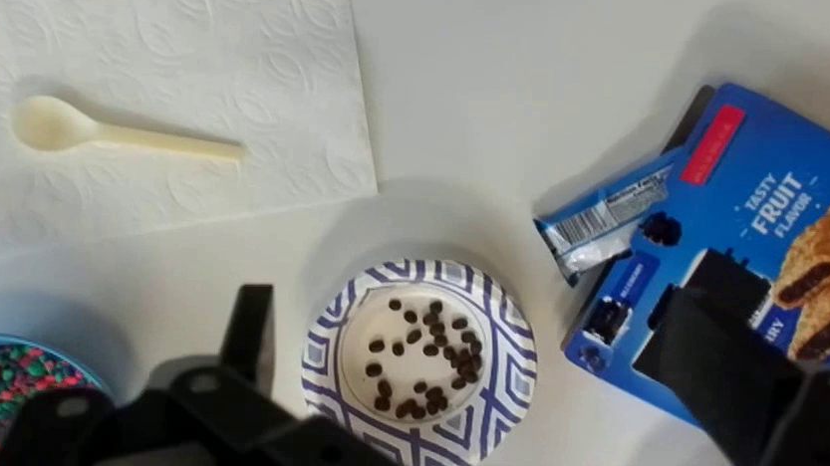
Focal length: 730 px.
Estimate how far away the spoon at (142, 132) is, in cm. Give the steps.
Real span ≈ 14.5 cm
Opposite edges: (11, 120), (234, 142)
Span in the image = √((234 - 11)² + (142 - 120)²) = 224 px
Distance = focal length × real span / span in the image = 730 × 14.5 / 224 = 47.3 cm
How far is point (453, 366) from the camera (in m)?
0.497
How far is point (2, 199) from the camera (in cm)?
48.8
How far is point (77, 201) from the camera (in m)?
0.488
